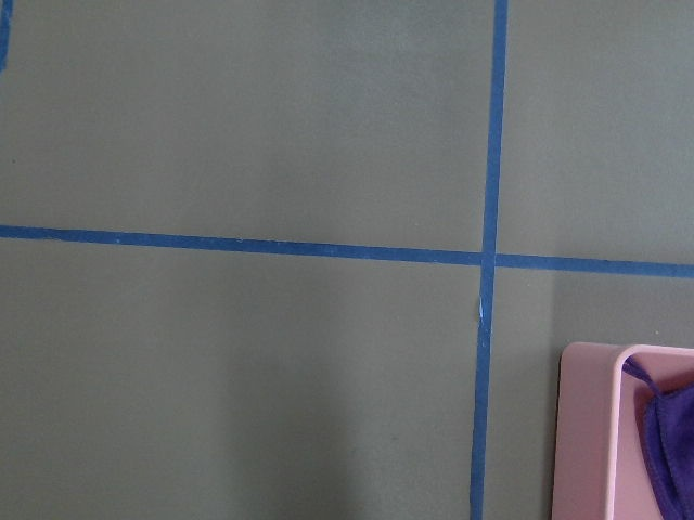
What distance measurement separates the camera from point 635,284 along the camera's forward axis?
0.380 metres

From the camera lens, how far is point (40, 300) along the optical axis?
1.309ft

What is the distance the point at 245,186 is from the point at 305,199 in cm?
4.9

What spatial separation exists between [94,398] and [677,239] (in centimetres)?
46.6

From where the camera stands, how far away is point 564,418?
0.359 metres

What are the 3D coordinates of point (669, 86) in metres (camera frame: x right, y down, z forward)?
(0.248, -0.133, 0.386)

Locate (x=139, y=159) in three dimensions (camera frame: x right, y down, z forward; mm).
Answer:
(-167, -79, 401)

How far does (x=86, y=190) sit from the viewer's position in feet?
1.317

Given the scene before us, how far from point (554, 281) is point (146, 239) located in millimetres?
319

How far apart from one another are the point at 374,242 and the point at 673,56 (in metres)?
0.273

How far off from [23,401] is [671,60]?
57.4 centimetres

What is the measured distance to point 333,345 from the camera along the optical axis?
1.272ft

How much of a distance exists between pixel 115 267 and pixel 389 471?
26.7cm

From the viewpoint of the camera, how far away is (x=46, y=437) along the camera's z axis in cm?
39.3

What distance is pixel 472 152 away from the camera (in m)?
0.390

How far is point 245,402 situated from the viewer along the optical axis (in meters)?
0.388

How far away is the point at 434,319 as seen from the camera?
0.385 metres

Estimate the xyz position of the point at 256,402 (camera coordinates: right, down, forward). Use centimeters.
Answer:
(-7.1, 11.2, 38.8)
